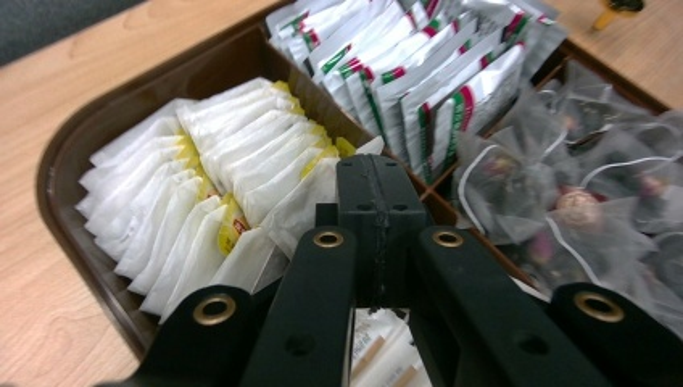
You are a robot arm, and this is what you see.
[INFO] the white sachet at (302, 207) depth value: 17 cm
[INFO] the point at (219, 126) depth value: 18 cm
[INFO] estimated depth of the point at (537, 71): 21 cm
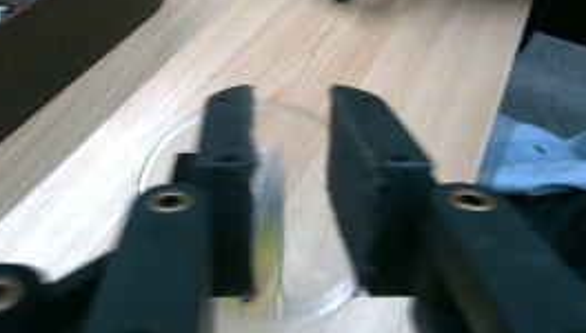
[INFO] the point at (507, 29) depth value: 36 cm
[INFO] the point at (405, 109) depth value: 30 cm
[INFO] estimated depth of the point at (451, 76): 32 cm
